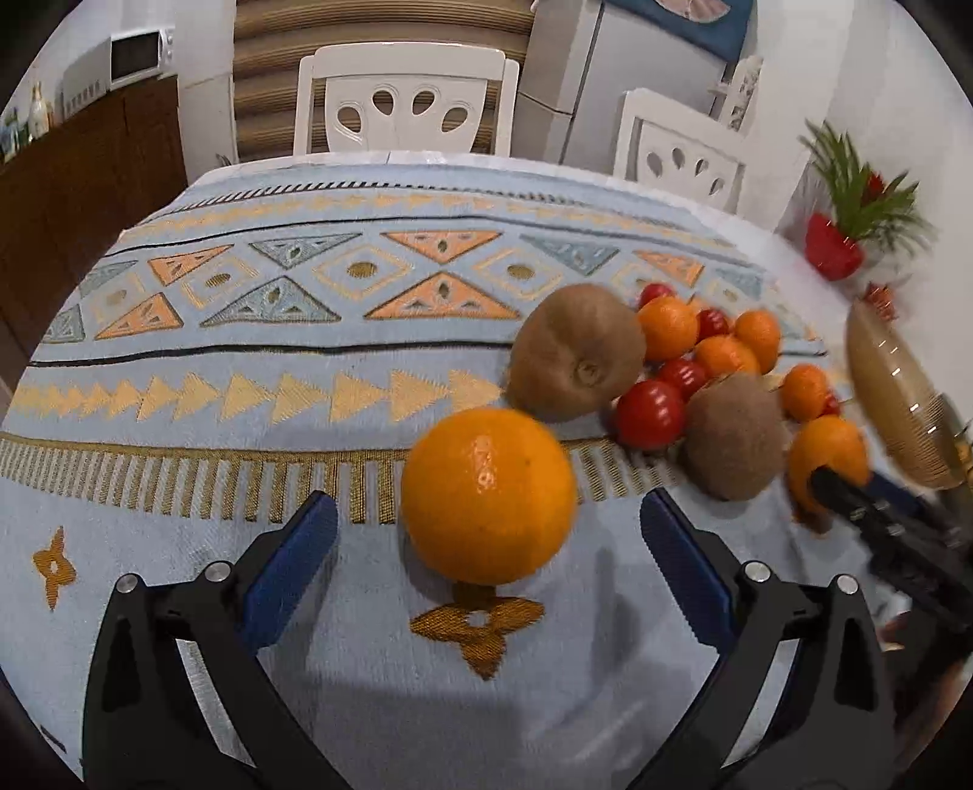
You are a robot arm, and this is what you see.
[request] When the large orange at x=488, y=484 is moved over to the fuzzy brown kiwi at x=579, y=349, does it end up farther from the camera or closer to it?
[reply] Farther.
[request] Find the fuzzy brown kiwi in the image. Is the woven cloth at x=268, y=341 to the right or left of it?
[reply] Left.
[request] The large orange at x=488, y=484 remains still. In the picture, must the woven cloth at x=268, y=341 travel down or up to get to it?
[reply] Down.
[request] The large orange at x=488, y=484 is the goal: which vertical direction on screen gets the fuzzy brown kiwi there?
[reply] Down.
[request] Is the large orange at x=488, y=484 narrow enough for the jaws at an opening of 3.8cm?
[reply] No.
